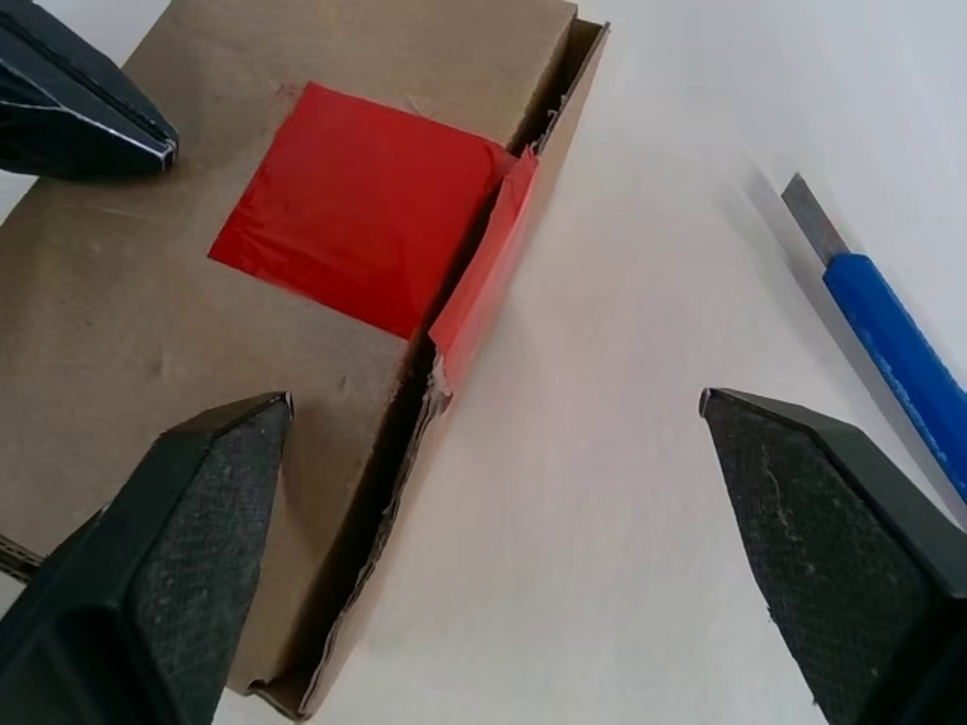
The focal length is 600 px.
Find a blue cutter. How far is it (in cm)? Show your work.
Location: (893, 349)
Opposite edges: (866, 347), (912, 317)
Span in the image = √((912 − 866)² + (347 − 317)²) = 55 px
True span ≈ 1.4 cm
Depth = focal length × true span / span in the image = 600 × 1.4 / 55 = 15.3 cm
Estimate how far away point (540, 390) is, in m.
0.160
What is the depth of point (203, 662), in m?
0.068
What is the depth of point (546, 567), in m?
0.145
